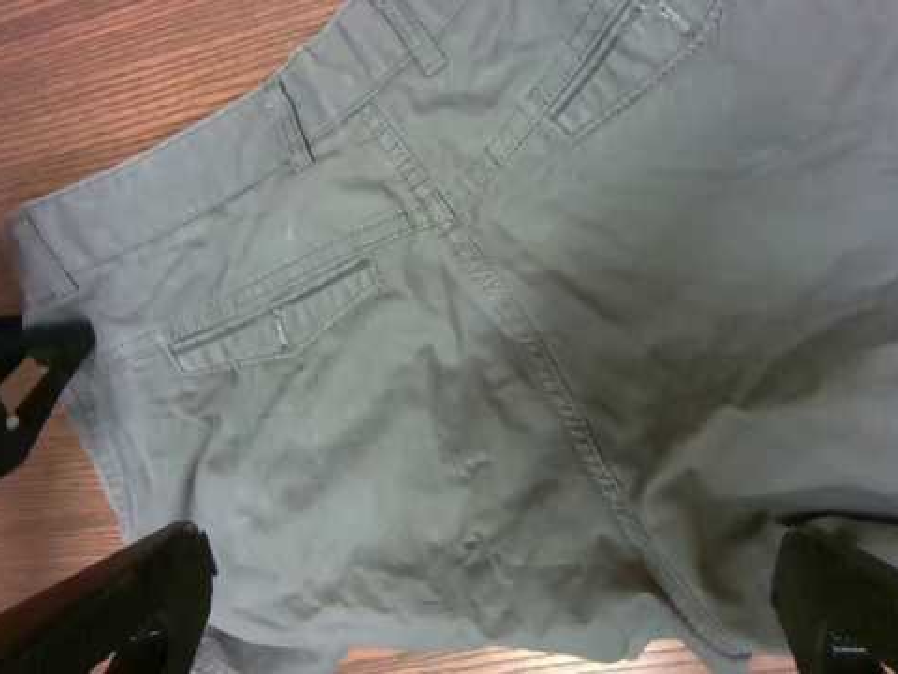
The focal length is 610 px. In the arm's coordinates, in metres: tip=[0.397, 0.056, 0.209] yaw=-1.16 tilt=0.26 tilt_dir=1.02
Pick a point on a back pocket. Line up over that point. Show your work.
Back pocket: at (266, 328)
Going straight down, the gripper lands at: (559, 313)
Gap right in the image ≈ -0.160 m
Gap up in the image ≈ -0.013 m
Image right, in the arm's axes = (cos(yaw), sin(yaw)) = (cos(-1.16), sin(-1.16)) = (0.399, -0.917)
Image up, in the arm's axes = (-sin(yaw), cos(yaw)) = (0.917, 0.399)
Move = gap right * image right + gap up * image up = -0.160 * (0.399, -0.917) + (-0.013) * (0.917, 0.399) = (-0.076, 0.142) m
New position = tip + move = (0.397, 0.056) + (-0.076, 0.142) = (0.321, 0.198) m
Distance to move = sqrt((-0.076)^2 + 0.142^2) = 0.161 m
Already lined up (within 0.02 m)? 0.161 >= 0.02, so no
